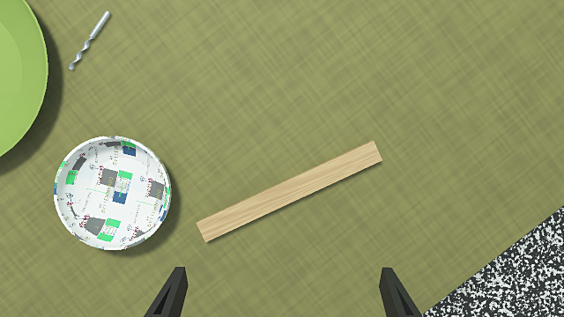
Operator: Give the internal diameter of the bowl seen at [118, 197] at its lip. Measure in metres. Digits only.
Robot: 0.11
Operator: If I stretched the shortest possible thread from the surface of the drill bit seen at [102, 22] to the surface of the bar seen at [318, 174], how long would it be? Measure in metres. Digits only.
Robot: 0.20
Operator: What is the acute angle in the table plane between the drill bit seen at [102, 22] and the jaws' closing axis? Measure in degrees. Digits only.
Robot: 55
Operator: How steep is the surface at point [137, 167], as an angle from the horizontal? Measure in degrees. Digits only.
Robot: 1
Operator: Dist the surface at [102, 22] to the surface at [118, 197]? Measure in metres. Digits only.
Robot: 0.18
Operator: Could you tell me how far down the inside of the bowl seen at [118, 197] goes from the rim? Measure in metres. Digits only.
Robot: 0.03
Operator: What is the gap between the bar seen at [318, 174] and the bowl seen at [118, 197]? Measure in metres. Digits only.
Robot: 0.03
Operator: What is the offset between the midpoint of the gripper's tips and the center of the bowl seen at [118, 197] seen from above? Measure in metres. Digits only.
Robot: 0.16
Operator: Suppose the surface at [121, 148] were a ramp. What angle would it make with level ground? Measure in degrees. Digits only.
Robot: 39
